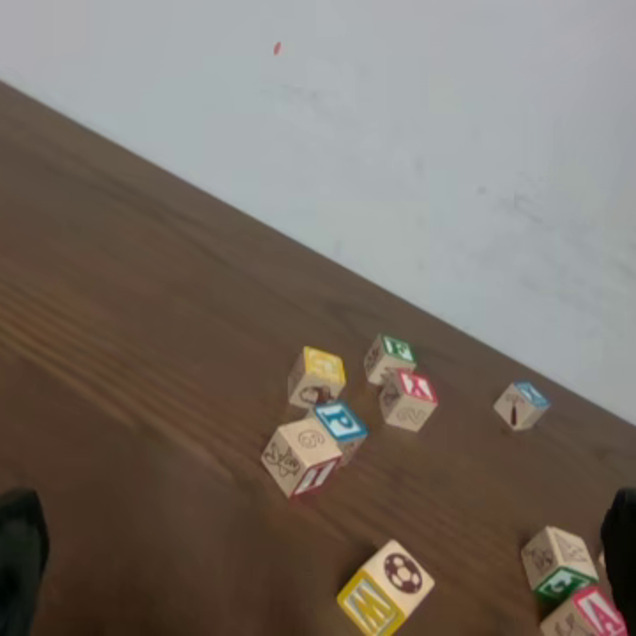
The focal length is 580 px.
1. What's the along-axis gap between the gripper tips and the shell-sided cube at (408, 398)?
27.7 cm.
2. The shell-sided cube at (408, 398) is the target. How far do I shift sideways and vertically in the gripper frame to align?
Right 6.5 cm, then down 16.3 cm.
